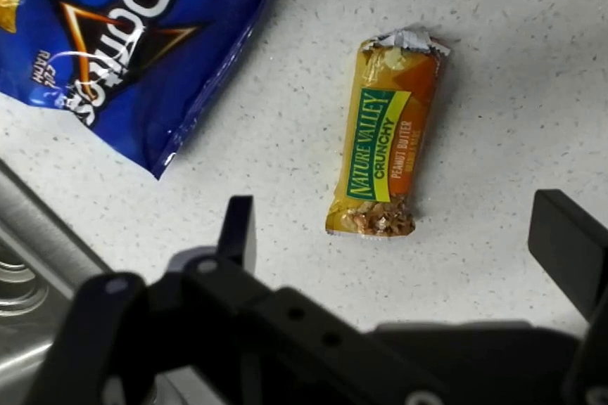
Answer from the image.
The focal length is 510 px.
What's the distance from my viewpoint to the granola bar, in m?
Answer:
0.252m
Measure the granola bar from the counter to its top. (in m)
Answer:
0.027m
